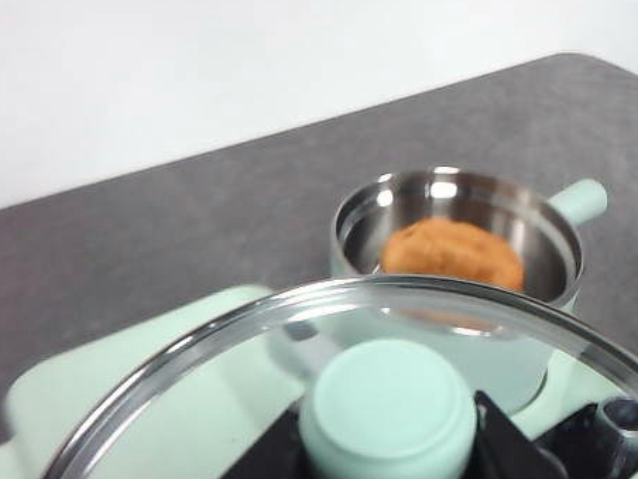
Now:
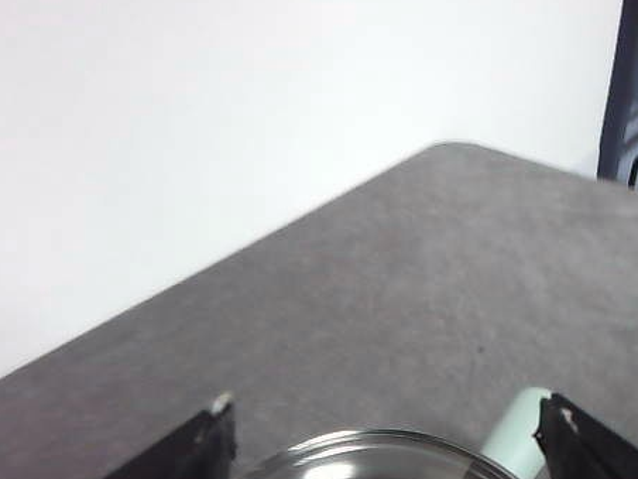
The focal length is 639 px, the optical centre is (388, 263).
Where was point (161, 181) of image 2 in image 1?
[340, 30]
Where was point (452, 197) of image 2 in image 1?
[565, 94]
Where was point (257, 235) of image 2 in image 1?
[399, 95]
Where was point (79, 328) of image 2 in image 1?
[264, 131]
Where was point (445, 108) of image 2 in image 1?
[576, 21]
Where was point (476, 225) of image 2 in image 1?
[580, 117]
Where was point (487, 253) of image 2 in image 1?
[584, 137]
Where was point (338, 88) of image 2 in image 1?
out of view
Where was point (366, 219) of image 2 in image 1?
[488, 98]
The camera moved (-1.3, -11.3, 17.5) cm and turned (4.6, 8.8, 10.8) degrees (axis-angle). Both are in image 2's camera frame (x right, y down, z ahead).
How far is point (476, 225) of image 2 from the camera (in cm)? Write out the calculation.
Same point in image 1: (580, 117)
Lens distortion: small
Without the rotation = (580, 117) rotated by (-4.6, -8.8, -10.8) degrees = (451, 151)
Disparity in y = 151 - 225 = -74 px
Pixels from centre = 151 - 263 = -112 px
Depth = (focal length * move down - pixels from centre * move ahead) / disparity = (639 * (-11.3) - (-112) * 17.5) / (-74) = (-7220.7 - (-1960)) / (-74) = -5260.7 / (-74) = 71.1 cm
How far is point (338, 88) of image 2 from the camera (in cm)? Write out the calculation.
Same point in image 1: out of view, so can't triangulate
Depth by eye: about 71.8 cm
